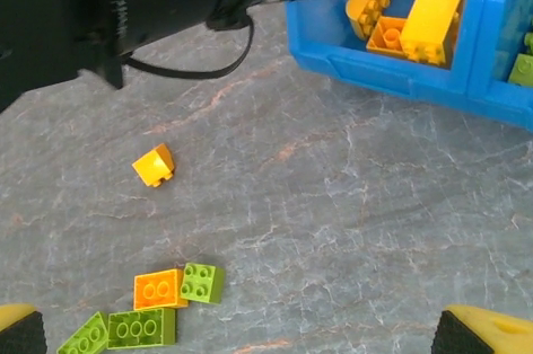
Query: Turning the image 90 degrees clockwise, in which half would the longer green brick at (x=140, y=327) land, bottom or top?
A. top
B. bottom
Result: A.
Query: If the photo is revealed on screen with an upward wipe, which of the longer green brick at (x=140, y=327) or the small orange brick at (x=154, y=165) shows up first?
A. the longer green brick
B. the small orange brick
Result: A.
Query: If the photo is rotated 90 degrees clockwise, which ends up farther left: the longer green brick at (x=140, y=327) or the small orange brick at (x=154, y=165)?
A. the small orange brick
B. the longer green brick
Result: B.
